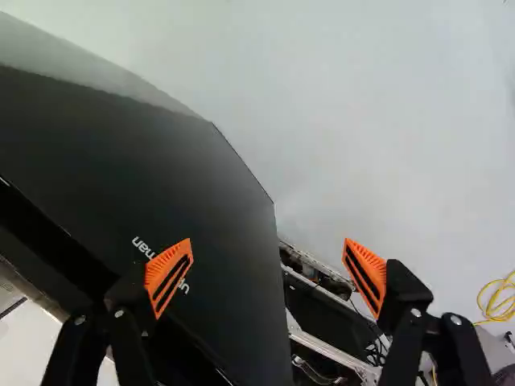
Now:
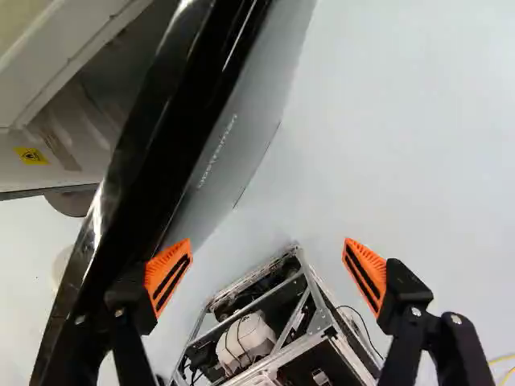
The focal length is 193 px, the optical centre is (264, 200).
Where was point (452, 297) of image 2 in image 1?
[449, 228]
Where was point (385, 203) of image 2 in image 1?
[347, 164]
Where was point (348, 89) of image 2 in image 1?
[266, 64]
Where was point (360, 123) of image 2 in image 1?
[292, 94]
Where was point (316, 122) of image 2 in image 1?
[248, 112]
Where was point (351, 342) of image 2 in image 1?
[339, 311]
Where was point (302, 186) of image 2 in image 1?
[259, 179]
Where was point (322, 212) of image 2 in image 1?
[289, 196]
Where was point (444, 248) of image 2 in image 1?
[426, 185]
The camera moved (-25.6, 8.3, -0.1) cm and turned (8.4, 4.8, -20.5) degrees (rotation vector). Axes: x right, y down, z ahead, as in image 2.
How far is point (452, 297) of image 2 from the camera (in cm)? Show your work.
Same point in image 1: (449, 228)
Lens distortion: too large to triangulate
Depth by eye ≈ 97.1 cm
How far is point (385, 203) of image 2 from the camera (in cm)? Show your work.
Same point in image 1: (347, 164)
Lens distortion: small
Without the rotation = (347, 164) rotated by (-8.4, -4.8, 20.5) degrees = (330, 220)
Shift in x = 330 - 385 = -55 px
Pixels from centre = 330 - 264 = 66 px
Depth = (focal length * move right - pixels from centre * move ahead) / shift = (193 * (-25.6) - 66 * (-0.1)) / (-55) = (-4940.8 - (-6.6)) / (-55) = -4934.2 / (-55) = 89.7 cm
